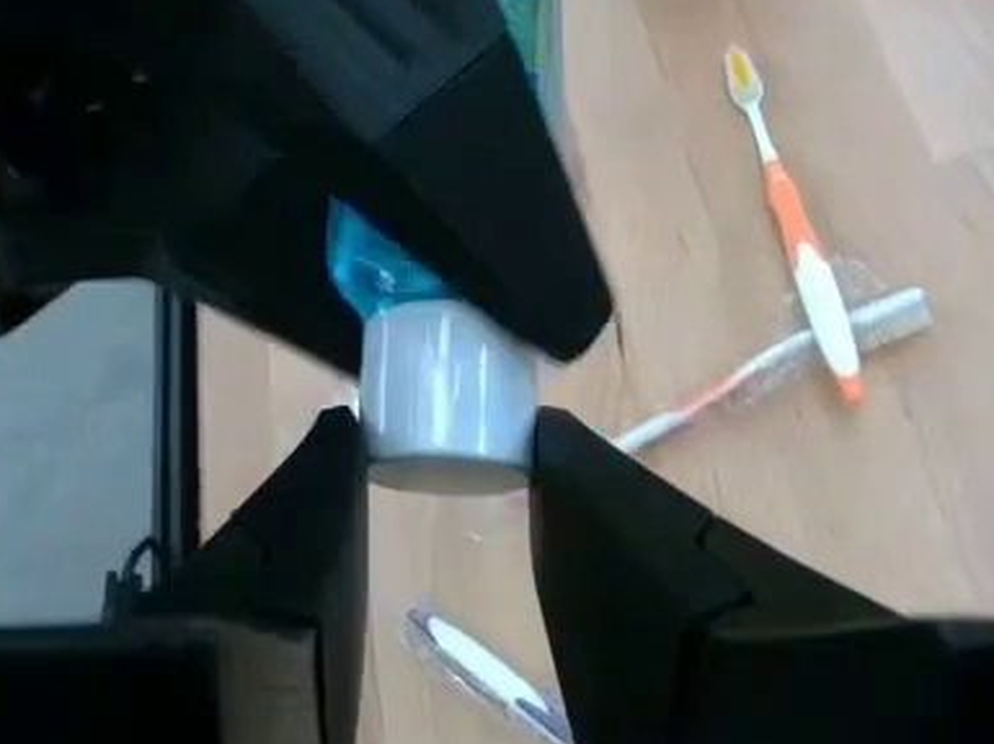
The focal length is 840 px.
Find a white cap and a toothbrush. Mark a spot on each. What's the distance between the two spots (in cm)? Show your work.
White cap: pixel (445, 404), depth ~ 9.5 cm
Toothbrush: pixel (811, 272), depth ~ 33.8 cm
Offset in the image plane ~ 17.1 cm
Depth offset = 33.8 - 9.5 = 24.3 cm
Straight-line distance = sqrt(offset in the image plane**2 + depth offset**2) = sqrt(17.1**2 + 24.3**2) = 29.7 cm
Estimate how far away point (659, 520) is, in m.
0.07
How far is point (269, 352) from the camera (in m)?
0.46
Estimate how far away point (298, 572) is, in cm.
6.5
